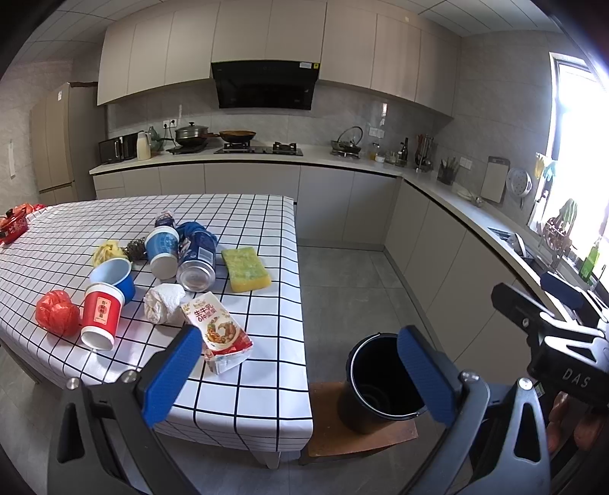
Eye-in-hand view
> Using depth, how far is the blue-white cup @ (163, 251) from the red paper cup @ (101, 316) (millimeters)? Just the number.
159
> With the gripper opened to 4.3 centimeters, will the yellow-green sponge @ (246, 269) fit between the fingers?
no
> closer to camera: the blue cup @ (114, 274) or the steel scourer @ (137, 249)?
blue cup
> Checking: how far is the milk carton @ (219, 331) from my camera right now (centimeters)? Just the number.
26.6
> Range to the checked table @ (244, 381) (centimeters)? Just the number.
24.1
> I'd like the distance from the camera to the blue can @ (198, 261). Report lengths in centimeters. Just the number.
32.5
